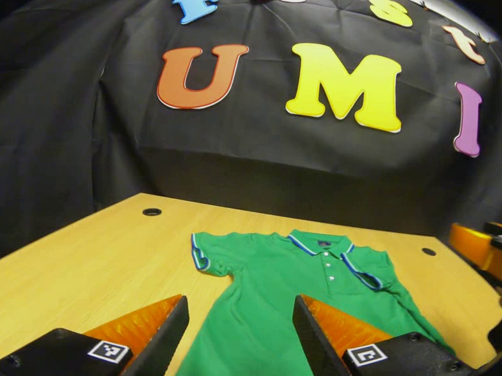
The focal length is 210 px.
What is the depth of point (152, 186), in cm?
66.8
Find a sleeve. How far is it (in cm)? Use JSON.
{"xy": [223, 251], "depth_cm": 37.6}
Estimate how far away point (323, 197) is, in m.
0.588
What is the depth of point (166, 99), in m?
0.552
